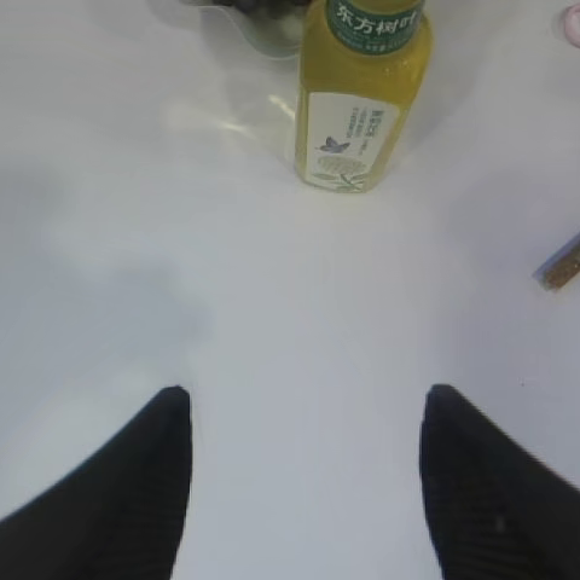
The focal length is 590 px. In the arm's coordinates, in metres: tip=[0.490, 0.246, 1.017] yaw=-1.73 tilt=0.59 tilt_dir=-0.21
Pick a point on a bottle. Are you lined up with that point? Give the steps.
Bottle: pixel (365, 51)
Where the gripper would land: (284, 413)
Gap right in the image ≈ 0.029 m
Gap up in the image ≈ 0.150 m
Image right, in the arm's axes = (cos(yaw), sin(yaw)) = (cos(-1.73), sin(-1.73)) = (-0.159, -0.987)
Image up, in the arm's axes = (-sin(yaw), cos(yaw)) = (0.987, -0.159)
Move = gap right × image right + gap up × image up = 0.029 × (-0.159, -0.987) + 0.150 × (0.987, -0.159) = (0.143, -0.052) m
New position = tip + move = (0.490, 0.246) + (0.143, -0.052) = (0.633, 0.194) m
Distance to move = √(0.143² + (-0.052)²) = 0.152 m
Lined up (within 0.02 m)? 0.152 ≥ 0.02, so no
